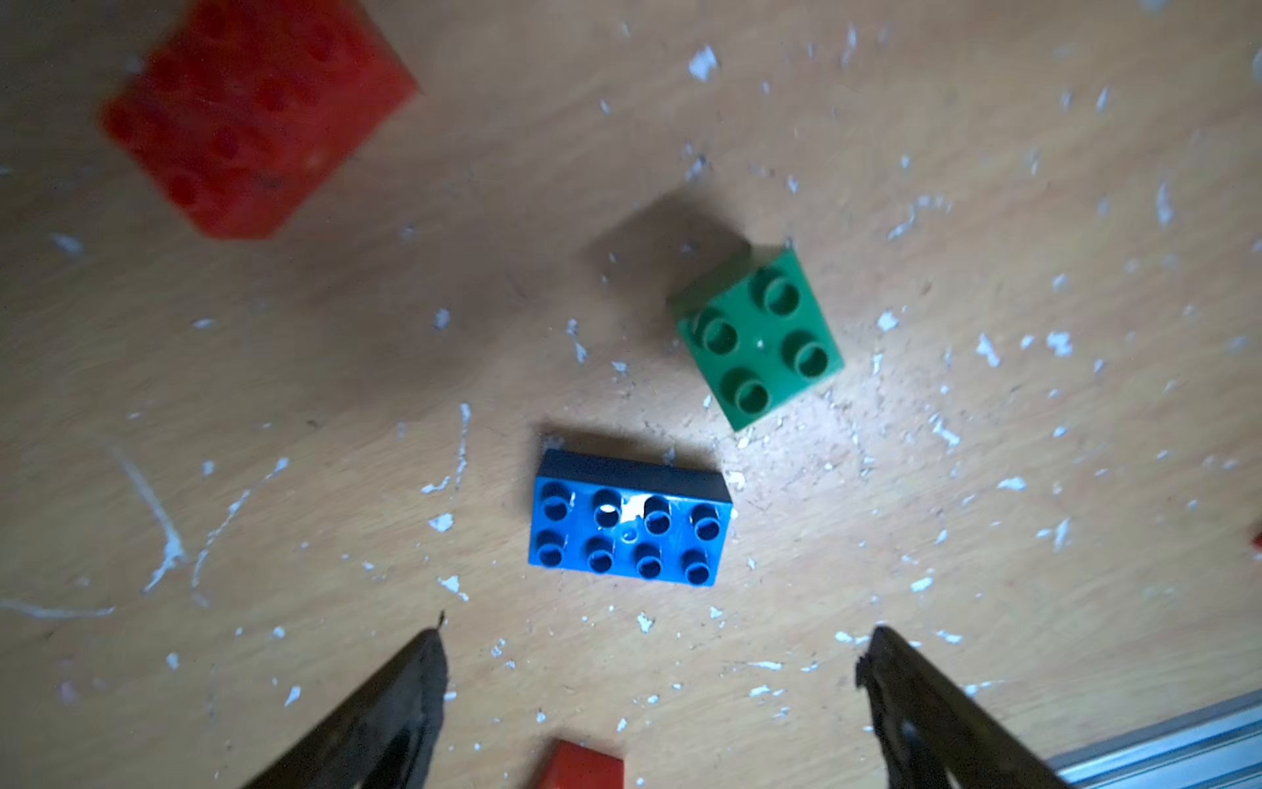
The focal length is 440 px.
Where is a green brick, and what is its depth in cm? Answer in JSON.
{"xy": [751, 324], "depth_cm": 10.6}
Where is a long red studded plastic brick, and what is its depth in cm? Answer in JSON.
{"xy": [273, 83], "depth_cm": 10.3}
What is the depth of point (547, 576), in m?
0.169
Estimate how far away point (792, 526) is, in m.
0.168
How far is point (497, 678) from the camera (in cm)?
18.5
